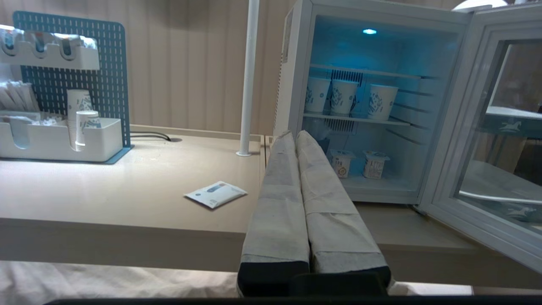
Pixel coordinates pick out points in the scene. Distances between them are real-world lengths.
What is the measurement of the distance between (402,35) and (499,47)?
0.20m

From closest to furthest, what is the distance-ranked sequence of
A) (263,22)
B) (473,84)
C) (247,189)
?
(473,84), (247,189), (263,22)

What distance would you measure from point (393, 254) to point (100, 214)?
59.4 cm

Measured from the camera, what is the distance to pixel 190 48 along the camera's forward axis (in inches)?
42.32

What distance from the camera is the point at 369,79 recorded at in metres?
0.80

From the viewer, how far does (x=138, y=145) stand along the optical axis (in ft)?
3.21

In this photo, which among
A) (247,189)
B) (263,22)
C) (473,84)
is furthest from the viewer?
(263,22)

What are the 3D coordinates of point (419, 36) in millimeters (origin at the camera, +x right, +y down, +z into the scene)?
(344, -277, 645)

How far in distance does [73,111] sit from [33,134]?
111mm

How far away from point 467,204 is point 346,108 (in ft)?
1.20

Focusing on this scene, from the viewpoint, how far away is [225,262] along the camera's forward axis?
562 mm

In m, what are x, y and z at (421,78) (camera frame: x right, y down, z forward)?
(0.365, -0.189, 0.678)

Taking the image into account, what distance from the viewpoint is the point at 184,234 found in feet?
1.74

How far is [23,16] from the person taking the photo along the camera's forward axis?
785 mm

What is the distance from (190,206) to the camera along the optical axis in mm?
614

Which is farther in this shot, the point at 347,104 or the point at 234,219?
the point at 347,104

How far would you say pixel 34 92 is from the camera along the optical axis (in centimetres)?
83.9

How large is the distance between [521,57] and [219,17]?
0.91 meters

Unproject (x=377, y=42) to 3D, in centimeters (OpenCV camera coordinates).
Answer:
(28.7, -30.9, 75.7)

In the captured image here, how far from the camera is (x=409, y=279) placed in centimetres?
59.7

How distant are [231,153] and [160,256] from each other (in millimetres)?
512

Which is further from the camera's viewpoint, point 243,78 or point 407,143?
point 243,78
